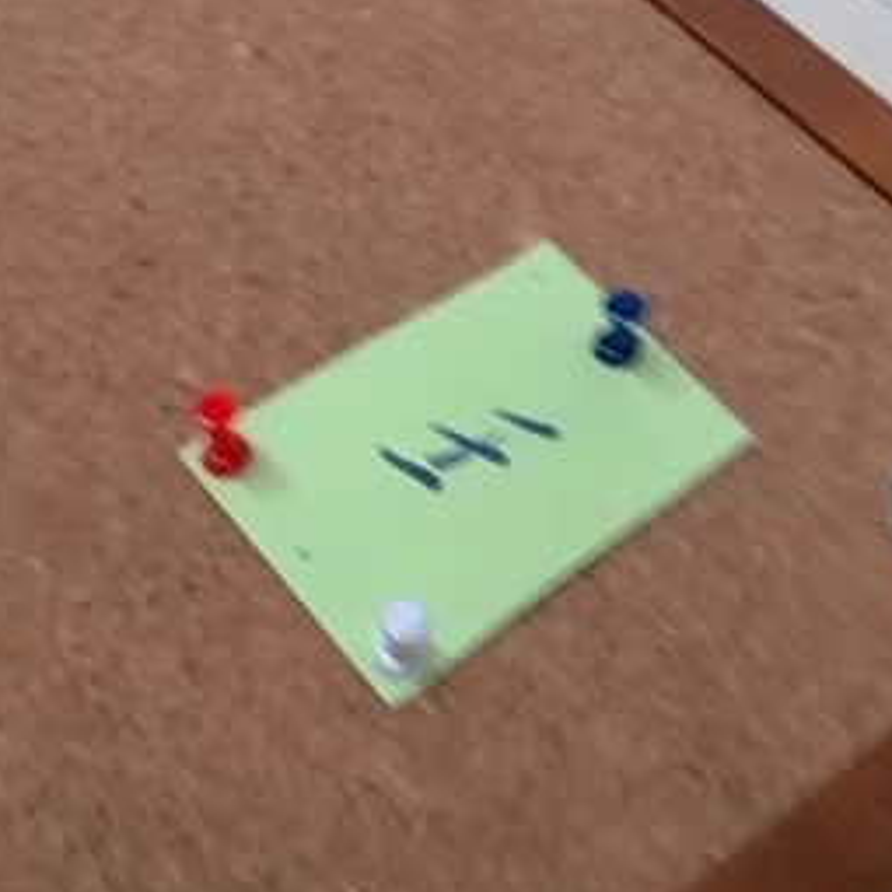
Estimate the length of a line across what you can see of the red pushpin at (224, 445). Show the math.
Actual size ≈ 1.3 cm
Edge pixels: (207, 390), (234, 477)
Size in the image = √((234 − 207)² + (477 − 390)²) = 91 px
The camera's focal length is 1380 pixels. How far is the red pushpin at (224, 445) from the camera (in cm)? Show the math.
Distance = focal length × actual size / size in the image = 1380 × 1.3 / 91 = 19.7 cm
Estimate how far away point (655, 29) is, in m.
0.27
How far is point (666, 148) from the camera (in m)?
0.25
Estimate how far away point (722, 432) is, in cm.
21.4
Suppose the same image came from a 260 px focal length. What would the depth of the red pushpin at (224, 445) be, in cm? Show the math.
Distance = focal length × actual size / size in the image = 260 × 1.3 / 91 = 3.7 cm
